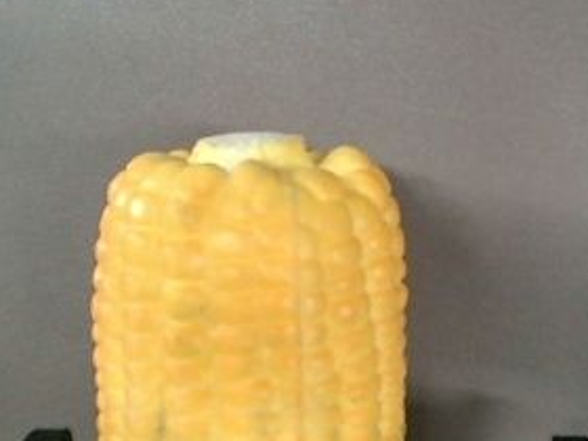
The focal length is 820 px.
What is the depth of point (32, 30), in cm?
16.1
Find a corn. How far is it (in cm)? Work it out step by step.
Location: (248, 282)
Opposite edges: (97, 395), (402, 395)
Apparent size = 402 − 97 = 305 px
Physical size ≈ 4.8 cm
Depth = focal length × physical size / apparent size = 820 × 4.8 / 305 = 12.9 cm
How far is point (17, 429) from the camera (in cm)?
16.7
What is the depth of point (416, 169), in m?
0.160
